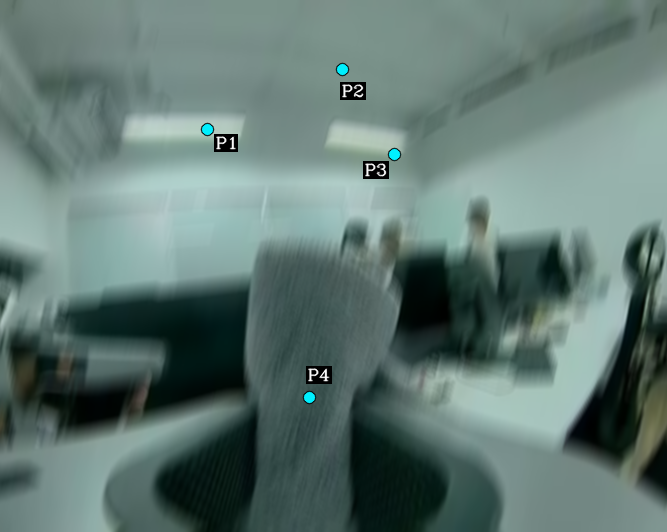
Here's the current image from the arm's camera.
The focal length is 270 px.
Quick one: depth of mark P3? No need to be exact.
~14 ft
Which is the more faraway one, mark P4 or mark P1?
mark P1
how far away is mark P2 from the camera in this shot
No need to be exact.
~9 ft
